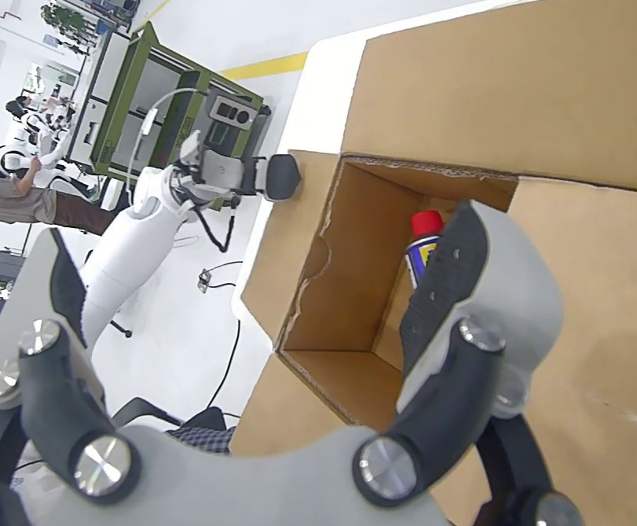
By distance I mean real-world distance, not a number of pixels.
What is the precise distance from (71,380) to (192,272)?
233.1cm

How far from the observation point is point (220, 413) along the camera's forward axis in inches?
39.70

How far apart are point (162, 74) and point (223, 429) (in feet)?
5.380

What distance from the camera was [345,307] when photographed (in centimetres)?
48.3

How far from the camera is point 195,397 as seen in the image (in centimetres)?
195.5

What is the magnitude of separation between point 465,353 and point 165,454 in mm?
55

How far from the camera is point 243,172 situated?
44.4 cm

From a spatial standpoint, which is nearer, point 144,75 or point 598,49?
point 598,49

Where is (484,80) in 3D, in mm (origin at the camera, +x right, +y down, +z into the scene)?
(123, -135, 280)

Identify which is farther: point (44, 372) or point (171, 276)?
point (171, 276)

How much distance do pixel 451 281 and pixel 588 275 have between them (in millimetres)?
190

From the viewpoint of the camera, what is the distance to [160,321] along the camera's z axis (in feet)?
7.942

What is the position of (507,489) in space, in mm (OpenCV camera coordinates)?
(35, 43, 80)

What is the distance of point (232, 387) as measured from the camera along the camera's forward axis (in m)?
1.780

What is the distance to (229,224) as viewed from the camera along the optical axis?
6.867 feet

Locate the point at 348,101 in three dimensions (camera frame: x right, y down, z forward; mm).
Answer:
(48, -277, 634)

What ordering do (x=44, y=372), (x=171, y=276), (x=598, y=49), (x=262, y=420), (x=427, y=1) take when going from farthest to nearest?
(x=171, y=276), (x=427, y=1), (x=262, y=420), (x=598, y=49), (x=44, y=372)

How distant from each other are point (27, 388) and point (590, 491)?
0.275 metres

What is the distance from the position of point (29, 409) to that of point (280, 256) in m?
0.392

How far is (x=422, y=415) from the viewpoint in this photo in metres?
0.071

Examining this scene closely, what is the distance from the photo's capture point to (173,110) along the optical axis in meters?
1.781

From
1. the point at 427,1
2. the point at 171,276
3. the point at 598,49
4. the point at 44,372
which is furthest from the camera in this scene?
the point at 171,276

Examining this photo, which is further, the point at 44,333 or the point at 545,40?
the point at 545,40
